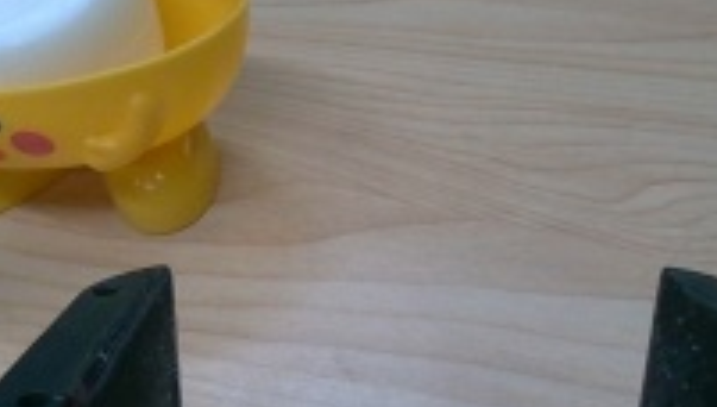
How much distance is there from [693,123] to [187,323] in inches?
5.84

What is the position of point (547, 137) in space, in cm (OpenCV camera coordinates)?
(5.3, -1.8, 22.3)

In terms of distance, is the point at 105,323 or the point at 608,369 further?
the point at 608,369

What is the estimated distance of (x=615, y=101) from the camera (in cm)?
23.0

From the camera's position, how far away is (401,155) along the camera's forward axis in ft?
0.74

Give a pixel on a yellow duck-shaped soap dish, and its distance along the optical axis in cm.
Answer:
[101,116], 18.0 cm

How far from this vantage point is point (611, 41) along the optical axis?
0.25m

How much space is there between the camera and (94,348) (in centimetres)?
7.8

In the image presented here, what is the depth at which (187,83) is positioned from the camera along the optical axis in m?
0.18

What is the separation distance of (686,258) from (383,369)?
7.8 cm

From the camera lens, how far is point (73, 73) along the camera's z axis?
0.18m

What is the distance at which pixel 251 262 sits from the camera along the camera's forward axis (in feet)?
0.67

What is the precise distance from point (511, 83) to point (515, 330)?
0.298 feet

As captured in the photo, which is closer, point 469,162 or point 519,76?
point 469,162

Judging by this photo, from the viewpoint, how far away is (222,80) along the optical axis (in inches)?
7.57

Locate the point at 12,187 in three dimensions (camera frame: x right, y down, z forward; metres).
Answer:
(-0.101, -0.005, 0.228)

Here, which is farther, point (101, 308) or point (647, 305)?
point (647, 305)

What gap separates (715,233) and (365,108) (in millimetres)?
106
